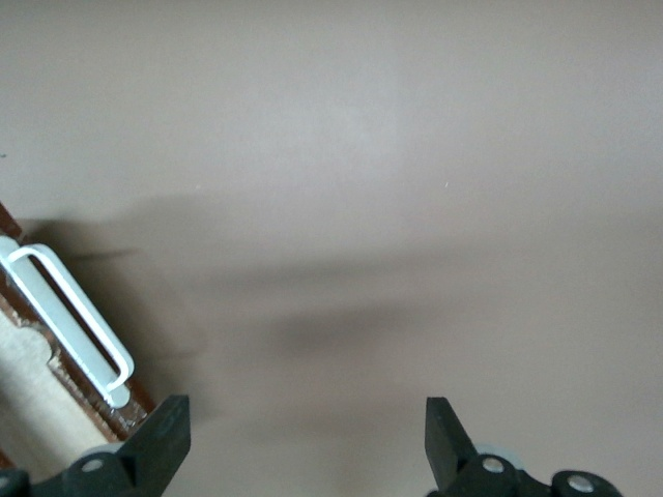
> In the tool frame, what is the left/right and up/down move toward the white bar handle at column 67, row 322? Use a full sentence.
Move the gripper 29.6 centimeters to the left and 7.7 centimeters down.
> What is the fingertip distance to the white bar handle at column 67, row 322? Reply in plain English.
Distance from the fingertips to the white bar handle at column 67, row 322: 42.4 centimeters.
